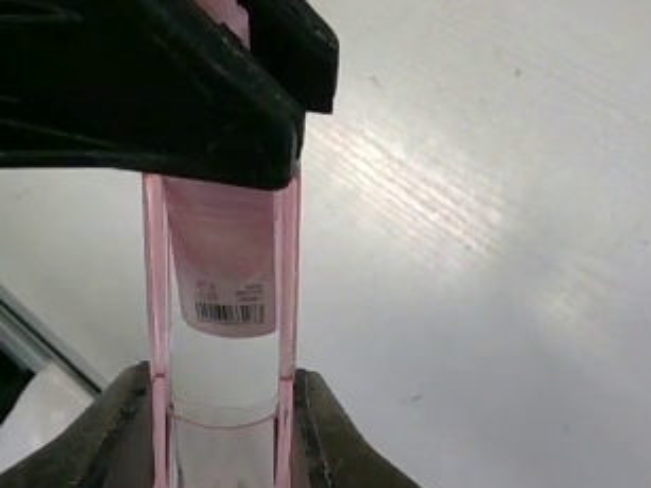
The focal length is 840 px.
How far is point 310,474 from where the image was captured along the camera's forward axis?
95 millimetres

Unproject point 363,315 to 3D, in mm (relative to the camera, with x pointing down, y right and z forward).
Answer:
(39, 20, 457)

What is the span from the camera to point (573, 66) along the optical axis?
0.44 meters

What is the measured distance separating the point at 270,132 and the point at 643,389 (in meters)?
0.34

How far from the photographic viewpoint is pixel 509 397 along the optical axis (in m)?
0.42

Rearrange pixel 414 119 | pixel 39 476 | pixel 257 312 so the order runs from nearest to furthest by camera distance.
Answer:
pixel 39 476
pixel 257 312
pixel 414 119

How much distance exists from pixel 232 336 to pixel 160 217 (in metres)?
0.02

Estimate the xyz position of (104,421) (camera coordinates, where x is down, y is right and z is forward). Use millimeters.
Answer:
(25, -31, 112)

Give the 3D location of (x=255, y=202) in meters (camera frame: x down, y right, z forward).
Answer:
(-0.006, -0.011, 0.129)

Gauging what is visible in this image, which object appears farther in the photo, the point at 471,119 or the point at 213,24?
the point at 471,119

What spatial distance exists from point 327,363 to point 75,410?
0.536ft

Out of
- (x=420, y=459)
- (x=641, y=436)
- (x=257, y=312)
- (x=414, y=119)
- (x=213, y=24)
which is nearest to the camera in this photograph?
(x=213, y=24)

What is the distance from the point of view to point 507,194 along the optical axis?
1.452ft

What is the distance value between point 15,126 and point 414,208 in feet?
1.13

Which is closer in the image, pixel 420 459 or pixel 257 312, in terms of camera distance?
pixel 257 312

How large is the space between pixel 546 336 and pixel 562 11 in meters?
0.17

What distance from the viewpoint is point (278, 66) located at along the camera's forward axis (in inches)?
5.14

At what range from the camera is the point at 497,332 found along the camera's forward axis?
0.43 meters

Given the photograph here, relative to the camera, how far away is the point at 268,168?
124mm

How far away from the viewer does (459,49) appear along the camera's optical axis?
46.4cm

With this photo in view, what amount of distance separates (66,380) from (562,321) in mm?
295

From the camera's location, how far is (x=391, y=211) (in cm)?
46.1

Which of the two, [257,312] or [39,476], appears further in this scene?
[257,312]
